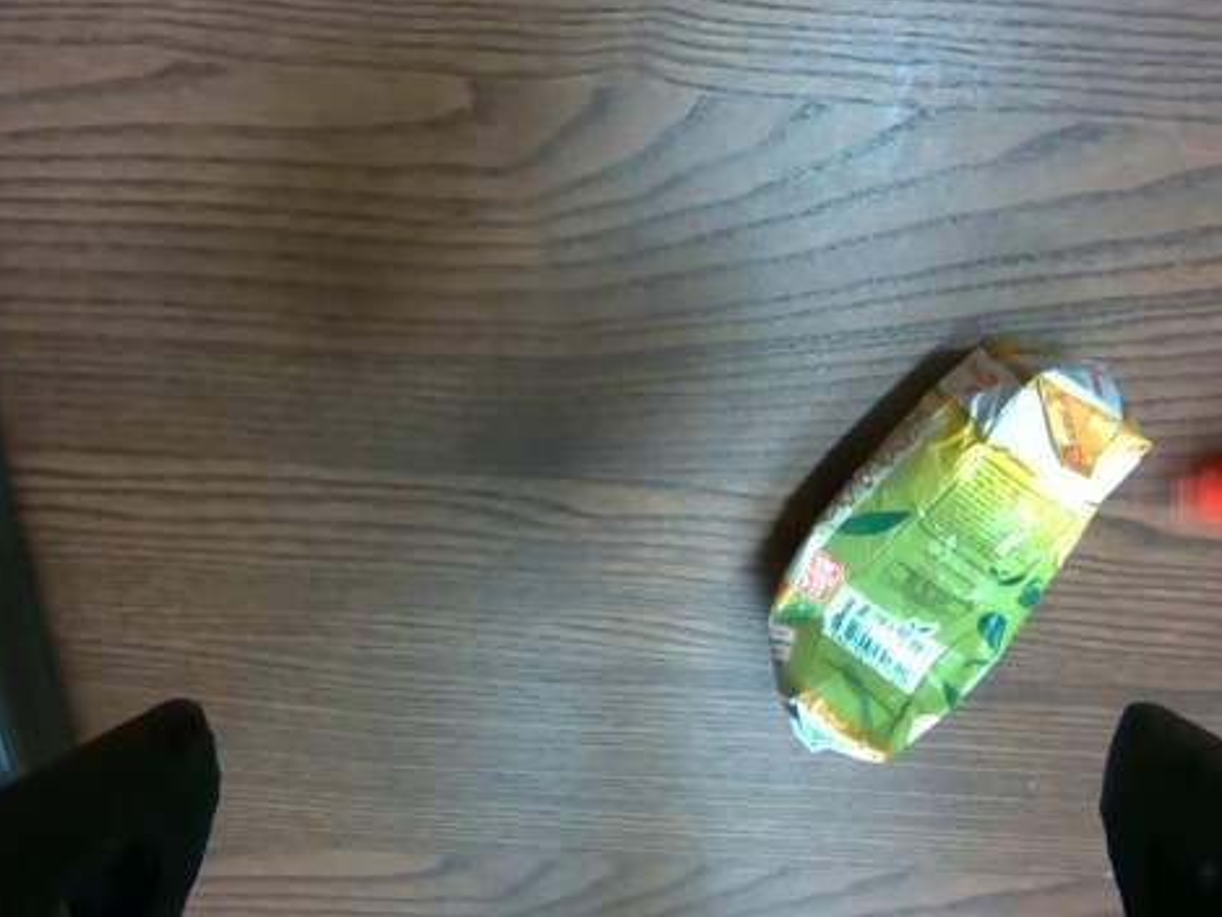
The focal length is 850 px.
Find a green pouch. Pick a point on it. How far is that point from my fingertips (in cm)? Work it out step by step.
Where the fingertips would meet: at (639, 750), depth: about 9.5 cm
Green pouch: at (954, 553), depth: about 24.4 cm
Ahead = object depth - fingertip depth = 24.4 - 9.5 = 14.9 cm
Right of the fingertips: about 8.9 cm
Down from the fingertips: about -0.4 cm
Straight-line distance = sqrt(ahead^2 + right^2 + down^2) = sqrt(14.9^2 + 8.9^2 + (-0.4)^2) = 17.4 cm
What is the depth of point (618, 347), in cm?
27.1
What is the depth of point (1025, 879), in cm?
34.3
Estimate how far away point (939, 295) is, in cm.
26.6
